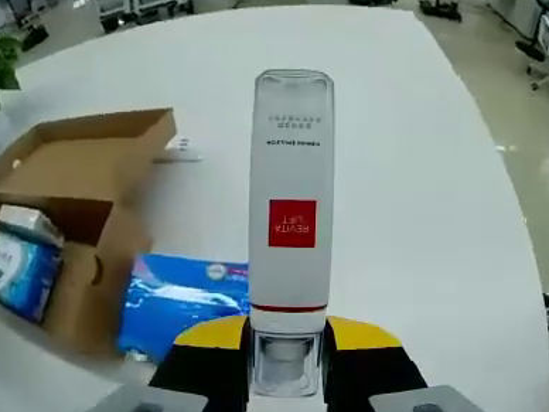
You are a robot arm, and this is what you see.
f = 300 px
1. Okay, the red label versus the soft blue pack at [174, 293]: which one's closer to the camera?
the red label
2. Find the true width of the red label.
1.4 cm
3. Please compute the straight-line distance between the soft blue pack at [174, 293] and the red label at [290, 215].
18.1 cm
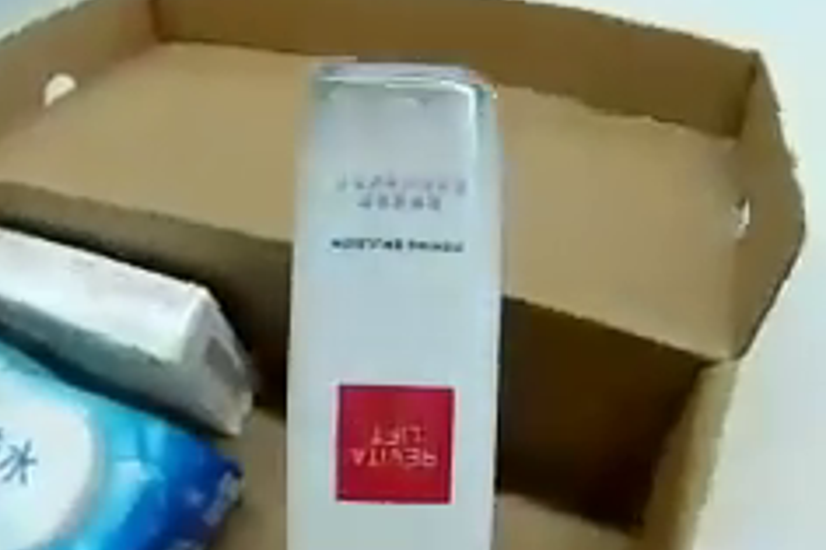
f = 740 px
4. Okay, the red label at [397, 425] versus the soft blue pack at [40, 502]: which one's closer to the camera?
the red label
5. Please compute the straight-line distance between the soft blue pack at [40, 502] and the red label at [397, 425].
16.0 cm
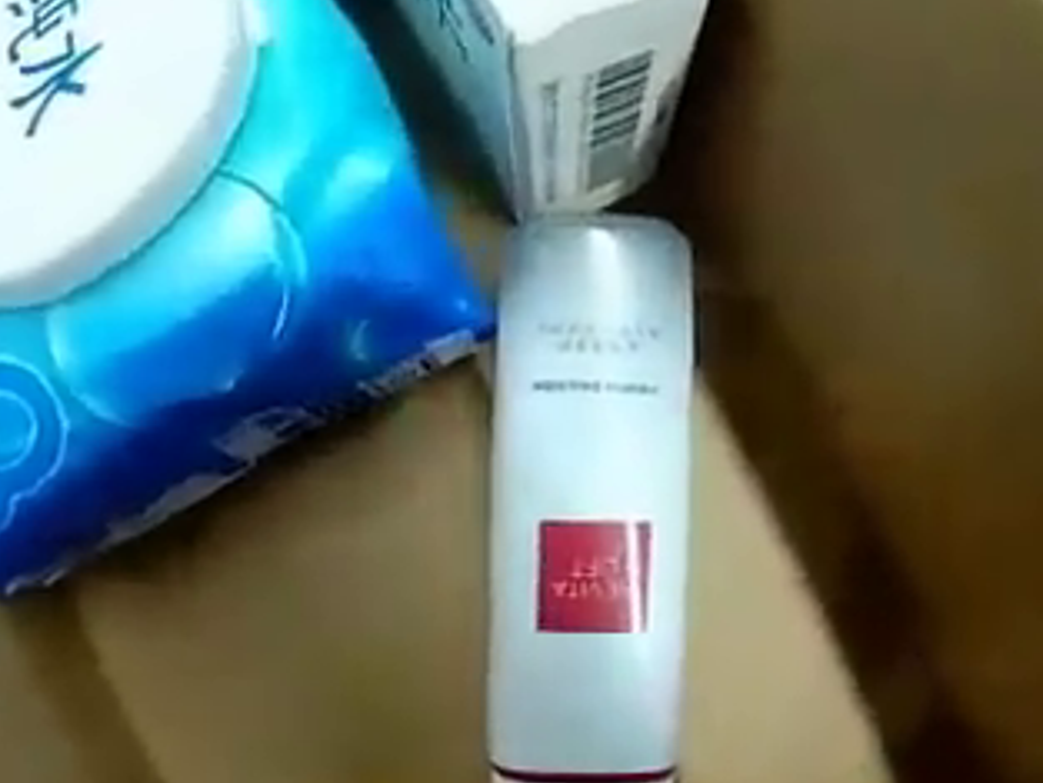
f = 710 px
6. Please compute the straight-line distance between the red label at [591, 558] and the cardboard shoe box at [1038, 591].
6.2 cm
